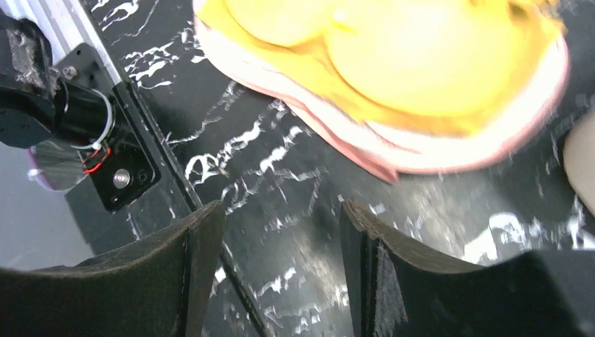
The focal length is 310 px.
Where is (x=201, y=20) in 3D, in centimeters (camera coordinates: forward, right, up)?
(27.7, -8.9, 13.9)

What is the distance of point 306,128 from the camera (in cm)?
28.1

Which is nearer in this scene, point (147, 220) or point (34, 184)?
point (147, 220)

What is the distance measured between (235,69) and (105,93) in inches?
6.48

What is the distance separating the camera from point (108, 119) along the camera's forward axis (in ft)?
1.019

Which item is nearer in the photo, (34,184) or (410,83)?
(410,83)

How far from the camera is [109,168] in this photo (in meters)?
0.320

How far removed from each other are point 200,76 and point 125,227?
17.3 centimetres

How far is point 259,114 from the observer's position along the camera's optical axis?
0.963 feet

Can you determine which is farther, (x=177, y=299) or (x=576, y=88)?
(x=576, y=88)

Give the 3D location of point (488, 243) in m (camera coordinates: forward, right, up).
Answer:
(0.235, 0.149, -0.056)

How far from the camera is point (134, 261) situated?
0.235 ft

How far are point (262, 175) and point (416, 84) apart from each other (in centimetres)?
15.1

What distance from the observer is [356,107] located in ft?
0.775

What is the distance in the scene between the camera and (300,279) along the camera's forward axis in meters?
0.265

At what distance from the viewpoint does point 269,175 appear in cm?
28.3

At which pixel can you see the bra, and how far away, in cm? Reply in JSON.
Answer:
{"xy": [393, 56], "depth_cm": 23.1}

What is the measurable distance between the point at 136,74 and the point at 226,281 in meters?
0.243
